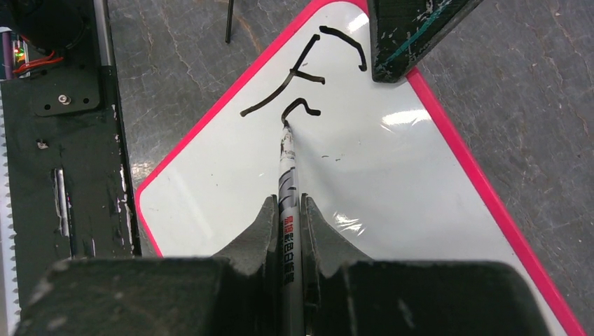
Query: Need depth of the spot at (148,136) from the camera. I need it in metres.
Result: 0.335 metres.
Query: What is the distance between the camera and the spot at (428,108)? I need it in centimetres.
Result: 13.8 centimetres.
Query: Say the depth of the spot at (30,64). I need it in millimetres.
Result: 322 millimetres.
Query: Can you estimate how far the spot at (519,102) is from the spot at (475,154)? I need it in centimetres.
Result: 8.9 centimetres.
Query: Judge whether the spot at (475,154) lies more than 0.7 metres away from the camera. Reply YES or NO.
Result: NO.
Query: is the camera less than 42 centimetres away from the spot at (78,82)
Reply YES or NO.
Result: YES.
